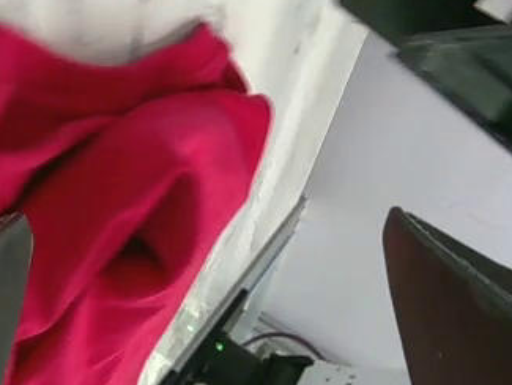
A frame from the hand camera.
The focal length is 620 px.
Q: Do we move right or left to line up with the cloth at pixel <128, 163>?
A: Left
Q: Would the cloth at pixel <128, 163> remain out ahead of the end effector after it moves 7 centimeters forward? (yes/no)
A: No
